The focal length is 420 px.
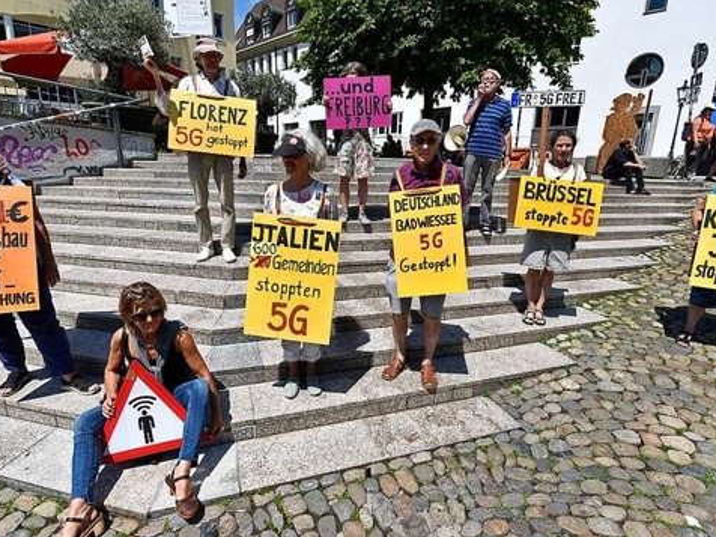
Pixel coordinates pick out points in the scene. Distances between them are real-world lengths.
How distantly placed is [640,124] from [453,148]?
22.0 metres

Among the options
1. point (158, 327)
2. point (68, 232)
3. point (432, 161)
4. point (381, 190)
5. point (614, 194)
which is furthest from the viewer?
point (614, 194)

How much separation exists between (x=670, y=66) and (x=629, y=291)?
66.9 ft

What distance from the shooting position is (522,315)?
4.74m

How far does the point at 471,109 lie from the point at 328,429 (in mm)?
4472

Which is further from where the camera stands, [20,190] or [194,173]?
[194,173]

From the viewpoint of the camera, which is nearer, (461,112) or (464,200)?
(464,200)

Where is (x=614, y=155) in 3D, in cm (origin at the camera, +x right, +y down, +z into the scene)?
(547, -241, 920)

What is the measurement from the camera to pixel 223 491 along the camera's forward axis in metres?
2.53

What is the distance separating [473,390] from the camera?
360cm

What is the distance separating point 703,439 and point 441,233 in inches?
93.5

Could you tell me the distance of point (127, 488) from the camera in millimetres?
2511

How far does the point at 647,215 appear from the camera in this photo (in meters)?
7.99

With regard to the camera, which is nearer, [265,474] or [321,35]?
[265,474]

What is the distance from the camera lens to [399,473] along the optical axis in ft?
9.06

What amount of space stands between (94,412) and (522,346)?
3.74m

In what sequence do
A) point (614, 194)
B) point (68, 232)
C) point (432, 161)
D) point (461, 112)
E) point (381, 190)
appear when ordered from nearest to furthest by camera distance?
point (432, 161)
point (68, 232)
point (381, 190)
point (614, 194)
point (461, 112)

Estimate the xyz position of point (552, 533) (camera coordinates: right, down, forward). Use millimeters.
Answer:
(1079, 1475, 2365)

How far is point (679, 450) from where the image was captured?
2988 millimetres

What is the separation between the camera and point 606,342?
14.5 feet

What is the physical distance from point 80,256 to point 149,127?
27.1 feet

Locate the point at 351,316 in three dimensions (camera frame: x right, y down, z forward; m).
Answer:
(-0.07, 0.47, 4.08)

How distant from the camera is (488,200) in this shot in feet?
19.7
